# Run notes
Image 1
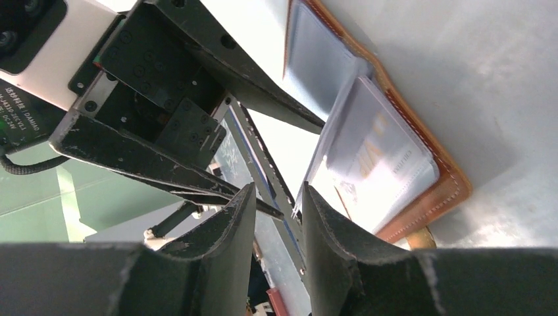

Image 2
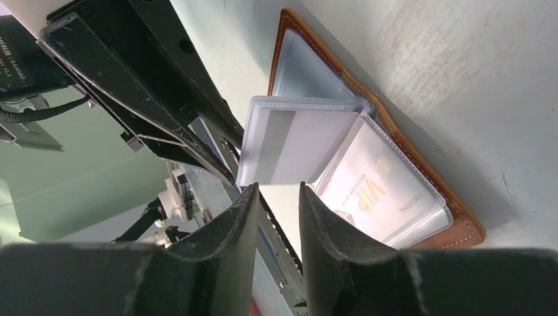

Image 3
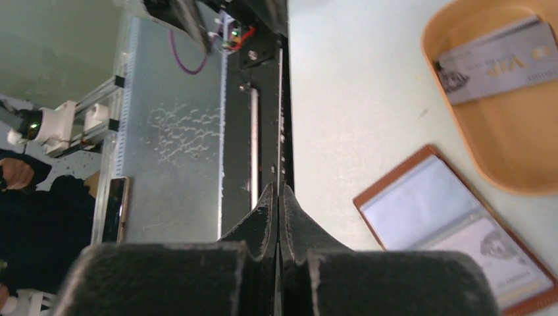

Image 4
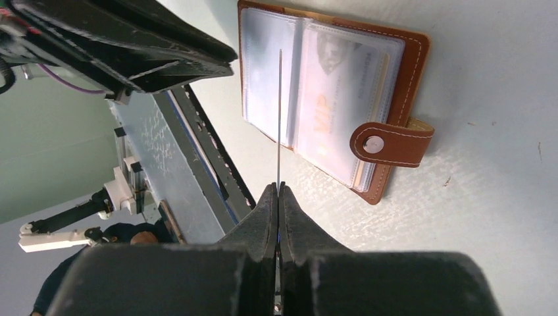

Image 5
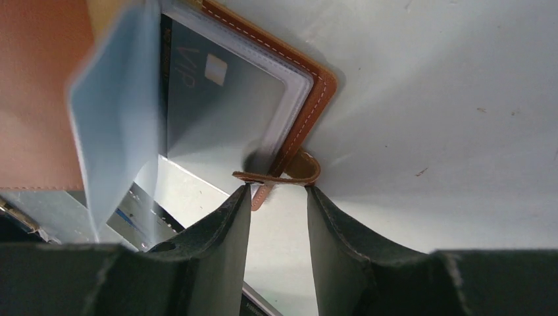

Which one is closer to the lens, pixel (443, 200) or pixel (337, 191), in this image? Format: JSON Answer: {"estimate": "pixel (443, 200)"}
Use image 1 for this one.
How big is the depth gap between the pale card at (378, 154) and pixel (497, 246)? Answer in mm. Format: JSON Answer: {"estimate_mm": 31}
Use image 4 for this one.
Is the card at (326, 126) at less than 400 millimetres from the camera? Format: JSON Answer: {"estimate": true}
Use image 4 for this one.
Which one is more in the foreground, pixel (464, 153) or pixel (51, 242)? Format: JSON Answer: {"estimate": "pixel (464, 153)"}
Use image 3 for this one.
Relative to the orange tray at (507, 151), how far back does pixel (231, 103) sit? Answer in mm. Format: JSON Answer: {"estimate_mm": 228}
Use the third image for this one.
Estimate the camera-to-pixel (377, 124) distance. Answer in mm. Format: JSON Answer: {"estimate_mm": 330}
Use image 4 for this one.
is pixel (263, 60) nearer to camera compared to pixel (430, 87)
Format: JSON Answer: {"estimate": false}
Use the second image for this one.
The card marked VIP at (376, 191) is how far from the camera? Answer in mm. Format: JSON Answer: {"estimate_mm": 152}
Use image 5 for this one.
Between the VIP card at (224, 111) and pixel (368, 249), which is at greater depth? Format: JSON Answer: {"estimate": "VIP card at (224, 111)"}
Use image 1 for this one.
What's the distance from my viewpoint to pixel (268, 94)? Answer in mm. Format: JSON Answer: {"estimate_mm": 167}
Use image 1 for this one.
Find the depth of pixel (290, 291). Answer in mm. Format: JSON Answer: {"estimate_mm": 552}
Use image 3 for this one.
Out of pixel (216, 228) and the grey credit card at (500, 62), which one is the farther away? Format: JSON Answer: {"estimate": "pixel (216, 228)"}
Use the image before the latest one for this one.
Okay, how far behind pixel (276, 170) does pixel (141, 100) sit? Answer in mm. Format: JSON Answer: {"estimate_mm": 293}
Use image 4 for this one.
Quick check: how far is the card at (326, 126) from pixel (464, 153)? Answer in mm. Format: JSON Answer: {"estimate_mm": 78}
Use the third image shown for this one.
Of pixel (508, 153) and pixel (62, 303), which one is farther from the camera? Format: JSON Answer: {"estimate": "pixel (508, 153)"}
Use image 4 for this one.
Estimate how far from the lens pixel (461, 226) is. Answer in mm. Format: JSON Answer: {"estimate_mm": 148}
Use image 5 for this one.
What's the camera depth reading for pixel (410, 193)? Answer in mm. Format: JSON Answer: {"estimate_mm": 125}
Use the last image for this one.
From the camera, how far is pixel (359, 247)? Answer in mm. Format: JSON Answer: {"estimate_mm": 72}
